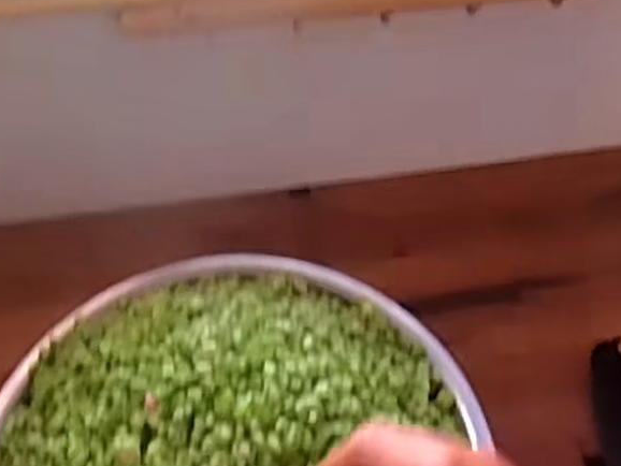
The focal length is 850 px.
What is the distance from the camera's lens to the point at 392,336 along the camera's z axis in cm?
64.4

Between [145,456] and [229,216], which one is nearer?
[145,456]

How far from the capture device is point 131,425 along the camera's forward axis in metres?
0.53

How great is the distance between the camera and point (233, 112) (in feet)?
2.46

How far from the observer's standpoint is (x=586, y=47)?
76.8 cm

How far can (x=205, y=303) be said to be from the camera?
593 mm

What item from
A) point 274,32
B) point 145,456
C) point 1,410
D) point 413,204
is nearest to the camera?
point 145,456

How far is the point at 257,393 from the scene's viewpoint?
52.2 cm

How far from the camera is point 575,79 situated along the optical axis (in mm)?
780

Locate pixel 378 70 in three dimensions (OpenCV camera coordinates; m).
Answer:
(0.061, -0.147, 0.754)

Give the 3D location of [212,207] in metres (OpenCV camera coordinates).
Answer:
(-0.102, -0.027, 0.874)

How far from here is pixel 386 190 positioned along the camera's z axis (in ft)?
2.86

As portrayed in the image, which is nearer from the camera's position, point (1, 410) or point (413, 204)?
point (1, 410)

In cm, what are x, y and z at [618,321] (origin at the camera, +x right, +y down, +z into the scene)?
(26.4, 7.4, 76.6)

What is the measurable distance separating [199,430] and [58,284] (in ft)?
1.16

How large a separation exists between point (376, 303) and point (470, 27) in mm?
265

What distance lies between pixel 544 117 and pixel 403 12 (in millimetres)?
170

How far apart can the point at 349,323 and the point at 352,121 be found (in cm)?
22.2

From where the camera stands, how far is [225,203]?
0.87 meters

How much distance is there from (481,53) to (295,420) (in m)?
0.40

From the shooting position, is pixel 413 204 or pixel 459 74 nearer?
pixel 459 74

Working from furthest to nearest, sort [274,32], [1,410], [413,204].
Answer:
[413,204] → [274,32] → [1,410]

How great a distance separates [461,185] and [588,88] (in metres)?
0.16
